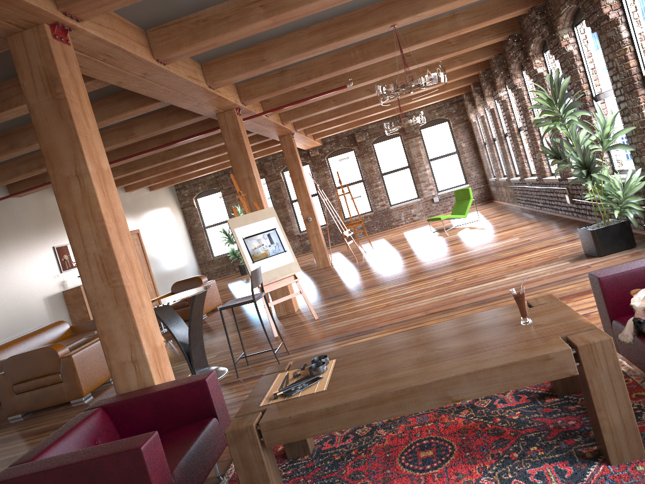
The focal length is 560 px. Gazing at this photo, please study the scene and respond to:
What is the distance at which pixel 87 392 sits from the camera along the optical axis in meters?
6.58

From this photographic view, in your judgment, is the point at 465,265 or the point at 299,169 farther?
the point at 299,169

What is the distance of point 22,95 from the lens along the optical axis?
528 centimetres

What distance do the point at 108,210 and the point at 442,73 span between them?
12.9 feet

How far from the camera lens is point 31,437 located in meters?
5.63

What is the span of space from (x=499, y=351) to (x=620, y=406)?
1.70 feet

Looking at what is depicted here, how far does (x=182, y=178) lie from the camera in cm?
1581

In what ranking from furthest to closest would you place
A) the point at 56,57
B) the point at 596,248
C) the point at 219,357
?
1. the point at 219,357
2. the point at 596,248
3. the point at 56,57

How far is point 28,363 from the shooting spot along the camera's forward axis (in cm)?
657

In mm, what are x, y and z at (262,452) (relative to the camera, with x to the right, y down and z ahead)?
(-273, 1083, 2556)

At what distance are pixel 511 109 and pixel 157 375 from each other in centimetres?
991

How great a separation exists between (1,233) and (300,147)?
8131mm

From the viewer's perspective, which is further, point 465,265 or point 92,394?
point 465,265

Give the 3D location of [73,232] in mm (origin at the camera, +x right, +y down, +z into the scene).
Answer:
(-1663, 111, 3726)

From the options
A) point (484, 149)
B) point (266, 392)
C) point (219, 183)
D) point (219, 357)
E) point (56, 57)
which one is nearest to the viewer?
point (266, 392)

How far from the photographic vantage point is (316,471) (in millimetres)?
3076

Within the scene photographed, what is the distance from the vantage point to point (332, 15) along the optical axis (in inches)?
245

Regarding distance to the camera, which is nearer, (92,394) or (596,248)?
(596,248)

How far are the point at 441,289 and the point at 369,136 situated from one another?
10666mm

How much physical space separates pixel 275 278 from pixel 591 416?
5.02 metres

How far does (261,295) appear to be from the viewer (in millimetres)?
5617

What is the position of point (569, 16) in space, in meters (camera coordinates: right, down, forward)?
(3.13, -2.54, 7.07)

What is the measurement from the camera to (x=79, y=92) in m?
3.85
